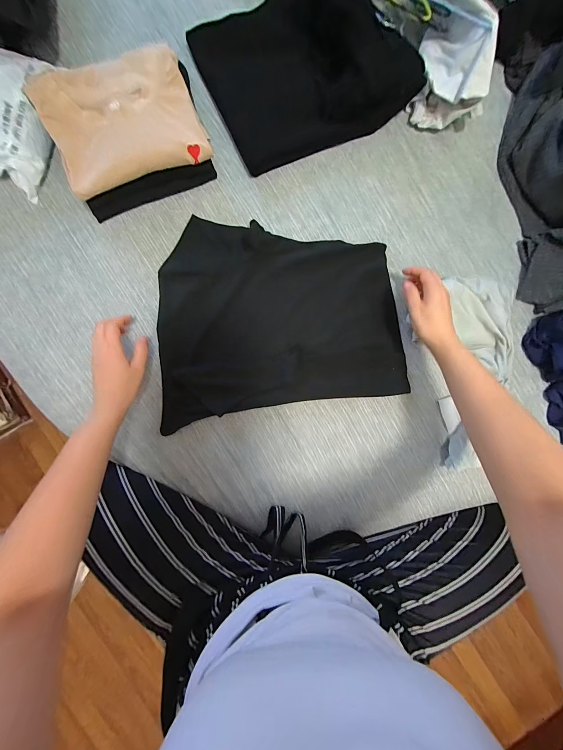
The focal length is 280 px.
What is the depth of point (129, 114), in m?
0.410
